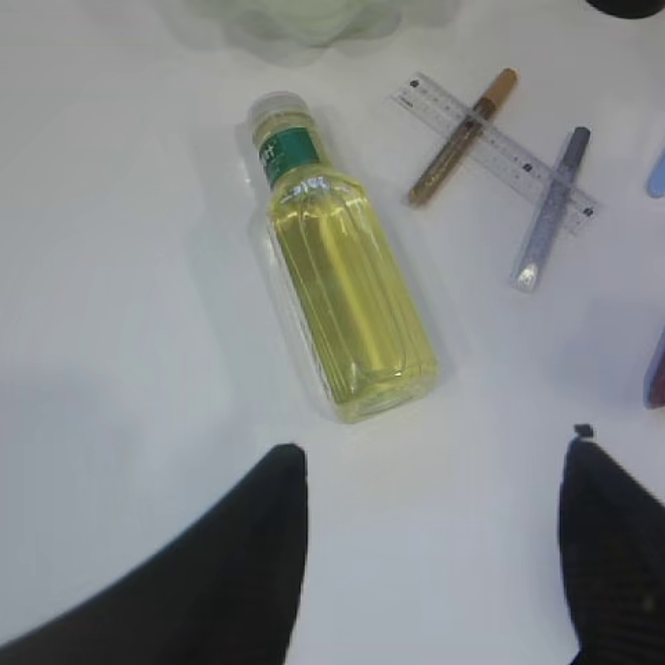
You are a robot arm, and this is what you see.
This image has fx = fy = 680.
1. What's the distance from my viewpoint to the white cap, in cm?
41.7 cm
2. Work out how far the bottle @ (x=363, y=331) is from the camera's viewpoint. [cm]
35.6 cm
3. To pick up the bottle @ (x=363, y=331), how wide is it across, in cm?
5.8 cm
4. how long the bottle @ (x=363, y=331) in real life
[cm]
20.4 cm
